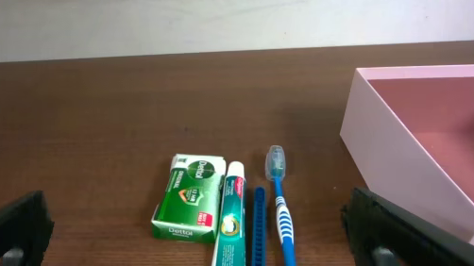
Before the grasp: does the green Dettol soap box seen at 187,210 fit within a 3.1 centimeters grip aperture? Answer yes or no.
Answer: No
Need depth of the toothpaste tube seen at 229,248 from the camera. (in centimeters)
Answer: The toothpaste tube seen at 229,248 sits about 24.9 centimeters away.
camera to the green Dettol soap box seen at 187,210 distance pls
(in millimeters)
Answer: It's roughly 267 millimeters from the lens.
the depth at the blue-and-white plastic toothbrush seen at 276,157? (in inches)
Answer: 12.8 inches or so.
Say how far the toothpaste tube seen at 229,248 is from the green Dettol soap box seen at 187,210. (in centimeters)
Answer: Close to 4.7 centimeters.
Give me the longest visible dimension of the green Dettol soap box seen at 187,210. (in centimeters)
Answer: around 8.5 centimeters
